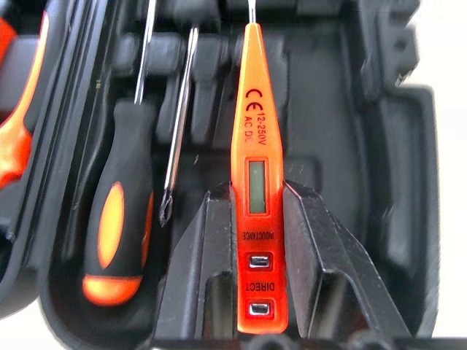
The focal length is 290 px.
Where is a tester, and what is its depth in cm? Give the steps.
Position in the image: (253, 168)
Edge pixels: (231, 167), (283, 166)
Size in pixels = sqrt((283 - 231)^2 + (167 - 166)^2) = 52 px
Actual size: about 1.6 cm
Depth = focal length * actual size / size in pixels = 290 * 1.6 / 52 = 8.9 cm
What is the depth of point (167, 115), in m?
0.127
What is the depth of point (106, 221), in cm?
11.0
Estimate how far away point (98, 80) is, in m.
0.128
